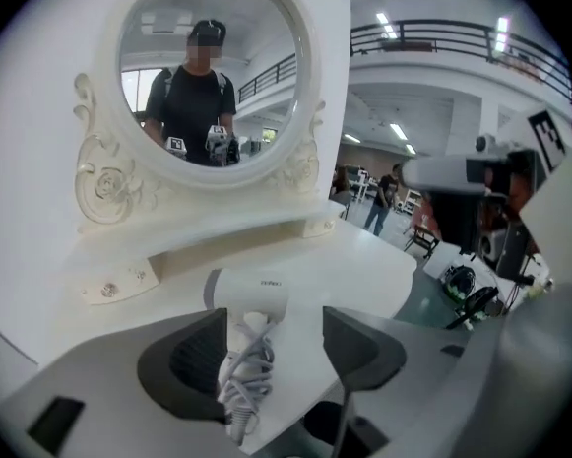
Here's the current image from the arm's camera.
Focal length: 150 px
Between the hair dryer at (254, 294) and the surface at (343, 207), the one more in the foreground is the hair dryer at (254, 294).
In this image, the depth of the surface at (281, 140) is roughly 388 mm.
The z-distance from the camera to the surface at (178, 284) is 240 mm.
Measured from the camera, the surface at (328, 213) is 445 mm away.
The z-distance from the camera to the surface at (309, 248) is 410 mm.
